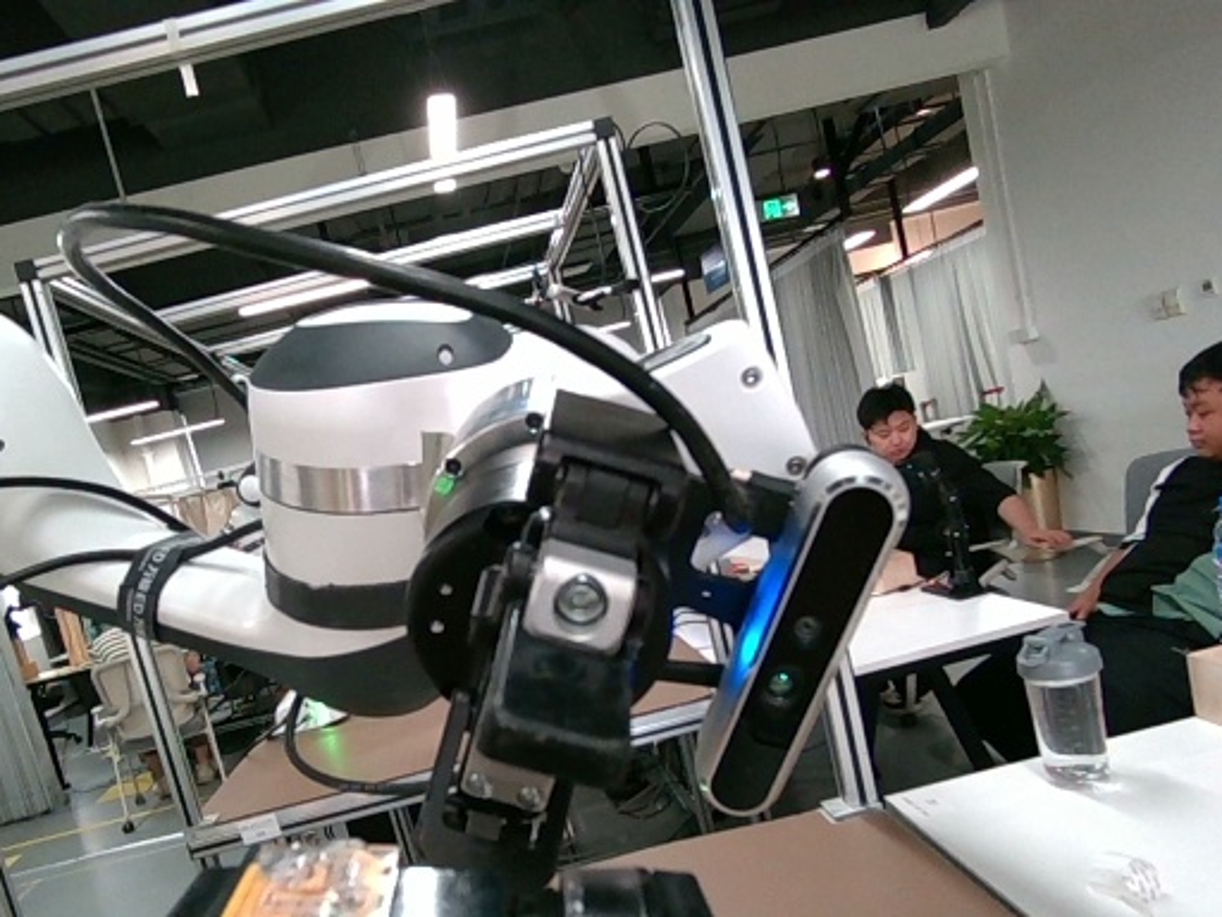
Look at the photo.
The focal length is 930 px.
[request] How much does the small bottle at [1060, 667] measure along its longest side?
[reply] 0.198 meters.
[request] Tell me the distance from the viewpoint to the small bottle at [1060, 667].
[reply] 1.155 meters.
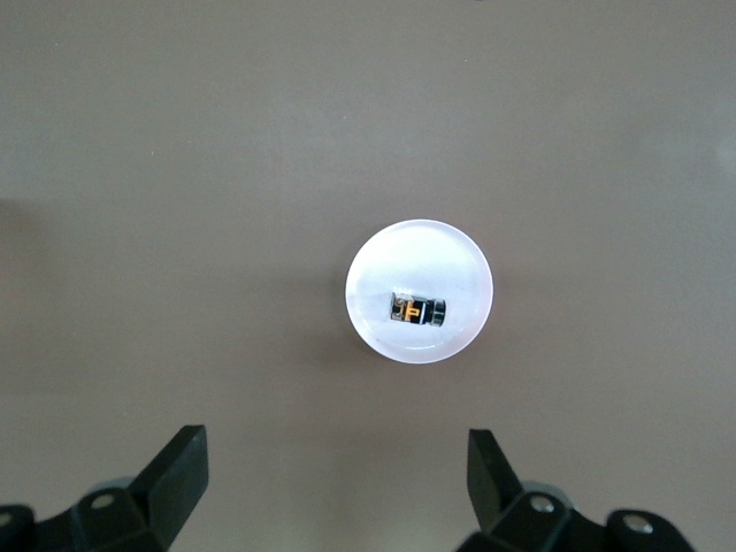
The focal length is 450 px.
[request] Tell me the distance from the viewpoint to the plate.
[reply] 0.577 meters.
